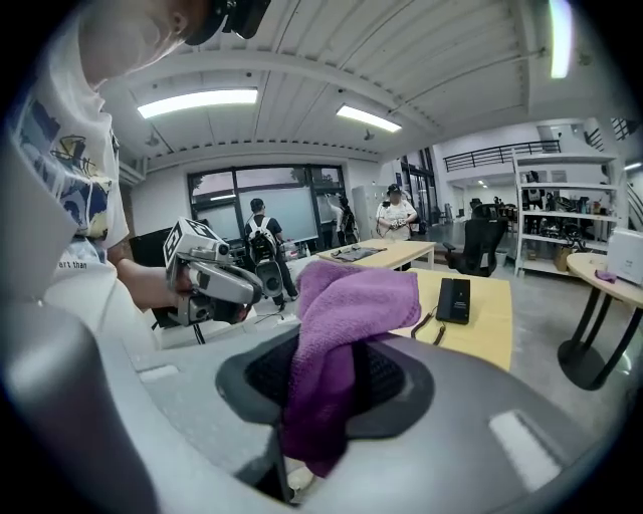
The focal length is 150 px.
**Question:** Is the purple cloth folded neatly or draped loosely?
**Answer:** The purple cloth is draped loosely.

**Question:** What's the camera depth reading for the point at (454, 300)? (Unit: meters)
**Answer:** Roughly 0.4 m.

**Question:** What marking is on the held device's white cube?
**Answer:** A black-and-white square marker pattern.

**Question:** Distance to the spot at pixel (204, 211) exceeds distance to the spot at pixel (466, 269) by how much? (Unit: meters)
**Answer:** It's 1.0 m deeper.

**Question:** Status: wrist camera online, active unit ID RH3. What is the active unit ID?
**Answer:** The active unit ID is RH3.

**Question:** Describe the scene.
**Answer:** A wide-angle view shows a bright indoor workspace with tables, shelves, an office chair and large windows. A purple cloth hangs in the foreground, and a person on the left holds a grey device. Other people stand further back in the room.

